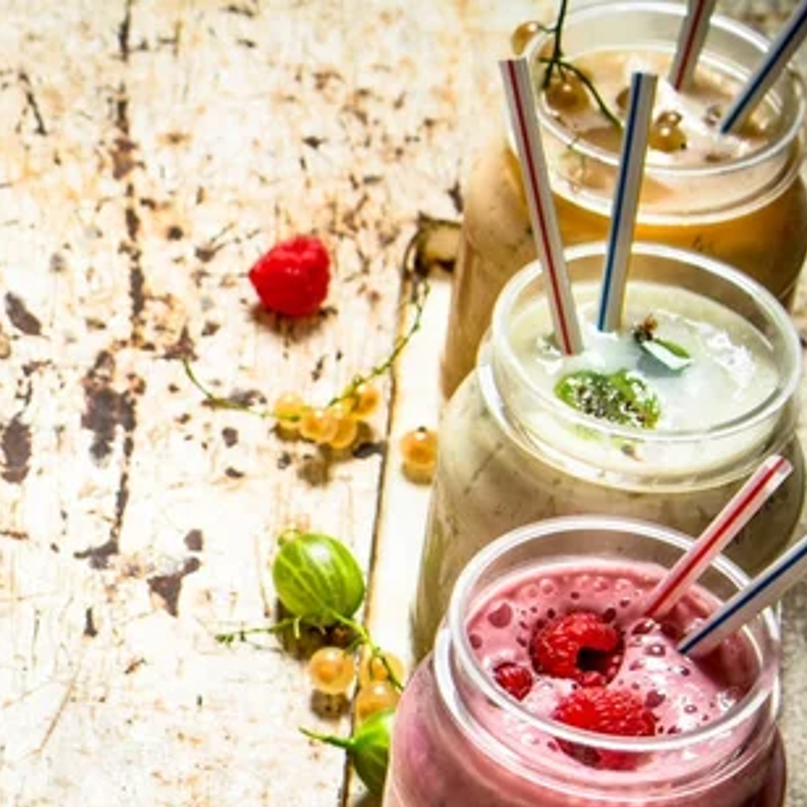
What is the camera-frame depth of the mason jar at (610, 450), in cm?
85.2
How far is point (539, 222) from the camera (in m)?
0.825
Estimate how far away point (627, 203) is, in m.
0.823
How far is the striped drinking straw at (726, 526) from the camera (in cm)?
78.6
